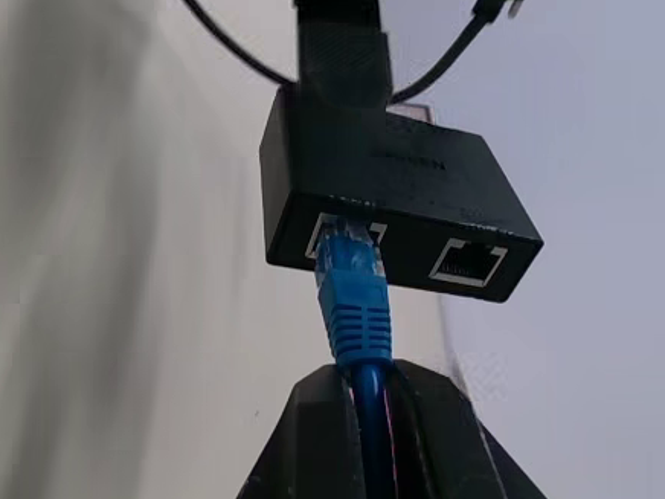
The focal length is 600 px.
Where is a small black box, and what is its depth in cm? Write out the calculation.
Pixel: (453, 229)
Edge pixels: (261, 171), (538, 237)
Size in the image = √((538 − 261)² + (237 − 171)²) = 285 px
True size ≈ 6.7 cm
Depth = focal length × true size ÷ size in the image = 600 × 6.7 ÷ 285 = 14.1 cm
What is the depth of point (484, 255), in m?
0.138
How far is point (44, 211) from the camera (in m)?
0.190
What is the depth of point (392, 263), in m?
0.137
